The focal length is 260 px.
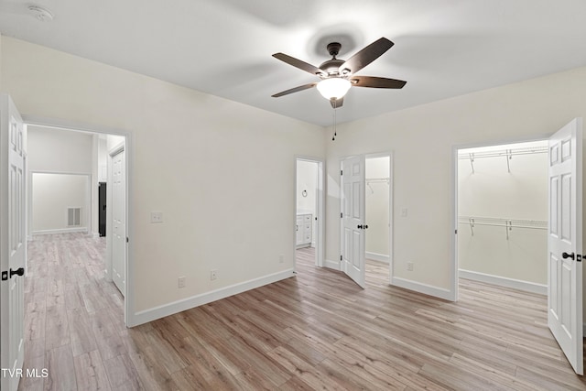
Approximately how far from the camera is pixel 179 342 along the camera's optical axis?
2.54 m

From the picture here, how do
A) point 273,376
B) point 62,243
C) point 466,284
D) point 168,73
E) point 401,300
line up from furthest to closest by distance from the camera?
point 62,243, point 466,284, point 401,300, point 168,73, point 273,376

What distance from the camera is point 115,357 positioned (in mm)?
2311

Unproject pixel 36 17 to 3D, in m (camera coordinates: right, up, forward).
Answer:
(-1.91, 1.32, 1.95)

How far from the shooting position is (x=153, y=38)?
2.21m

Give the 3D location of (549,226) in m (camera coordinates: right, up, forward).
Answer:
(2.75, -0.33, 2.79)

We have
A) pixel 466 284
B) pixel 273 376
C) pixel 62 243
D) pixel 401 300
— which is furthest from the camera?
pixel 62 243

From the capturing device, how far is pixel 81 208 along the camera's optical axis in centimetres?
941

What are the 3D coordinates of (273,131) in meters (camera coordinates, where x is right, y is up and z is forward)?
(-0.32, 1.05, 4.27)

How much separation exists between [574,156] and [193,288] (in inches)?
162

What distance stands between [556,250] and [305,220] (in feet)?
16.2

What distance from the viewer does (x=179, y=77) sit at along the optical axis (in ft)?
9.71

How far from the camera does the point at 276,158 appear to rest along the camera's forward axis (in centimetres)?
432

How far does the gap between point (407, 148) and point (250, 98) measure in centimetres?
246

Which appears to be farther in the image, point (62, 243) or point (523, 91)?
point (62, 243)

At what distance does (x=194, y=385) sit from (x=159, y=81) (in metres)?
3.07

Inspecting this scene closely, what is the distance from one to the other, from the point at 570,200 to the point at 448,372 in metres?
1.82

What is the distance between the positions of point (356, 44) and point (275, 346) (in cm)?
286

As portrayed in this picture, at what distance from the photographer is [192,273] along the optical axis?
334cm

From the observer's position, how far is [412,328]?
282cm

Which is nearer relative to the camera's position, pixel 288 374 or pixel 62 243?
pixel 288 374

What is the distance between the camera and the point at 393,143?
4137 mm

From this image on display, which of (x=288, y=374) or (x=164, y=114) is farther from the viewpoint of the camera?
(x=164, y=114)
